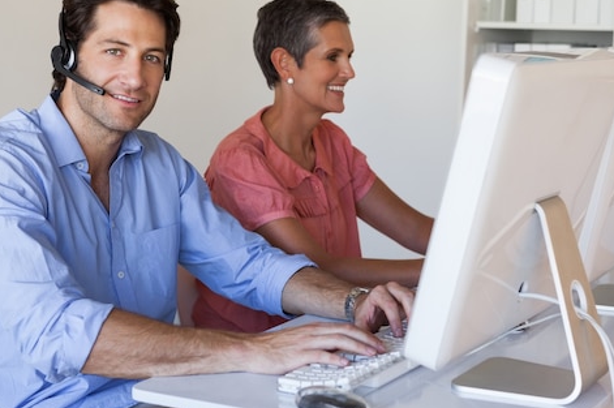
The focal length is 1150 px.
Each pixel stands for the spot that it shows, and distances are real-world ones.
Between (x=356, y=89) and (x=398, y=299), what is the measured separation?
98.8 inches

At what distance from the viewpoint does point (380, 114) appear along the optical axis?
13.8 ft

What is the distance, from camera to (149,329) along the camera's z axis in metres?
1.66

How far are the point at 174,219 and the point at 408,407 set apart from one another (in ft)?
2.64

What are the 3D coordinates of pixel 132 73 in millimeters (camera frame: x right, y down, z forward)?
(-293, -219, 1934)

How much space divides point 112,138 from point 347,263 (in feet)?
2.02

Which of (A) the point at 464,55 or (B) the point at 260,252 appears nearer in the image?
(B) the point at 260,252

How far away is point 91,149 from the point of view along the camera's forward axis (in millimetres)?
1976

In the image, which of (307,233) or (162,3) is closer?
(162,3)

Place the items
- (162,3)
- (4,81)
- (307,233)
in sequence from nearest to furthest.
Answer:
(162,3) → (307,233) → (4,81)

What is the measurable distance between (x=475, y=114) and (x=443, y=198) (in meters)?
0.10

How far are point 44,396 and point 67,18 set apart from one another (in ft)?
2.09

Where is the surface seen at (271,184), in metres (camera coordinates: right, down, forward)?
(-0.07, -0.04, 2.39)

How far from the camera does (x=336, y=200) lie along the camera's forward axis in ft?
8.57

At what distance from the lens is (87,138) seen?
1971mm

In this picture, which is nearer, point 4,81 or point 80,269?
point 80,269

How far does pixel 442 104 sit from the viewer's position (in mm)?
4074

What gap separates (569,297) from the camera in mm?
1451

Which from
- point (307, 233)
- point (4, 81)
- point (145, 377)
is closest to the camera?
point (145, 377)

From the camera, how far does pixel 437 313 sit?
4.26 feet

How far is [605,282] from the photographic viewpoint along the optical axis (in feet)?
7.07

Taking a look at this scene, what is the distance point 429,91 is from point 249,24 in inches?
27.2

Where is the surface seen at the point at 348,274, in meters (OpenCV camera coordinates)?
(0.09, 0.14, 2.36)
